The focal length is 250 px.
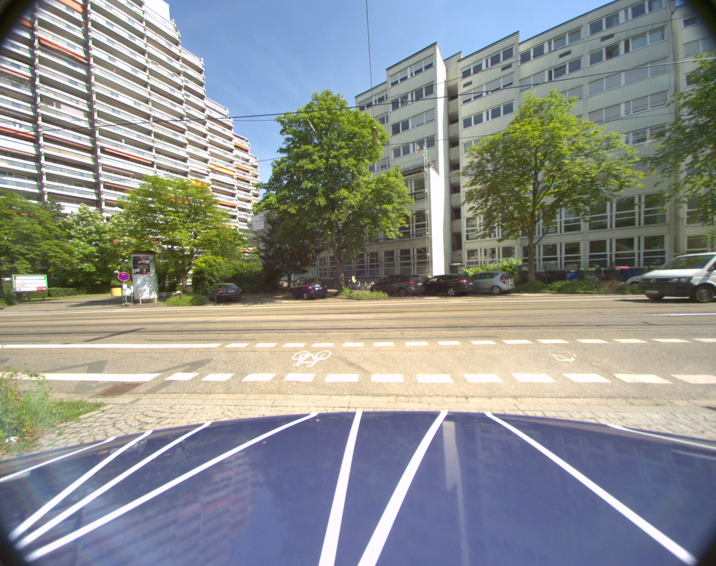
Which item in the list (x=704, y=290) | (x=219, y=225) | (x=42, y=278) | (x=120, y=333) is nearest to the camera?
(x=120, y=333)

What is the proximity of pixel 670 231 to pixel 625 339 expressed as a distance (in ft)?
88.2

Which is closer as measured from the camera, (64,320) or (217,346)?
(217,346)

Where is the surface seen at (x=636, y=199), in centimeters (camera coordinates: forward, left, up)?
(2281, -2515, 785)

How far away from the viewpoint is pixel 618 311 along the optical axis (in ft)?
30.8

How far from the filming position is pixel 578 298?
14274 millimetres

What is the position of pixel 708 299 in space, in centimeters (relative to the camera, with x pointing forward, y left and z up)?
(937, -1302, -53)

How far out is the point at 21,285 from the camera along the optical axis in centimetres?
2932

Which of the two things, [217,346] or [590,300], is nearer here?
[217,346]

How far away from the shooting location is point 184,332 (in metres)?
8.39

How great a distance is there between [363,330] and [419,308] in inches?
209

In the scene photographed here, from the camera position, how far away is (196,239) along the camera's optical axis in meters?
18.9

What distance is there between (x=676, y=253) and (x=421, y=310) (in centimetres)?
3112

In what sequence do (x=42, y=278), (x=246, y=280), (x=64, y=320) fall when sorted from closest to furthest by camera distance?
(x=64, y=320)
(x=246, y=280)
(x=42, y=278)

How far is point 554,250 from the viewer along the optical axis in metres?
30.2

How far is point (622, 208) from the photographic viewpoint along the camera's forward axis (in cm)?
2644

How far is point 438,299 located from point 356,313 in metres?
7.71

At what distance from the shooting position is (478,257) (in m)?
28.7

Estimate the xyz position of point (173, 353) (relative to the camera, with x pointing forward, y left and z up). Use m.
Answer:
(6.16, 4.57, -1.66)

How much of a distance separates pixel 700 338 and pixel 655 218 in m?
26.2

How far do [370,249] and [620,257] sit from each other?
23859 millimetres

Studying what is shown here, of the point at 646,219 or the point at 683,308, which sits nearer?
the point at 683,308

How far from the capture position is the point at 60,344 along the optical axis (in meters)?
7.42
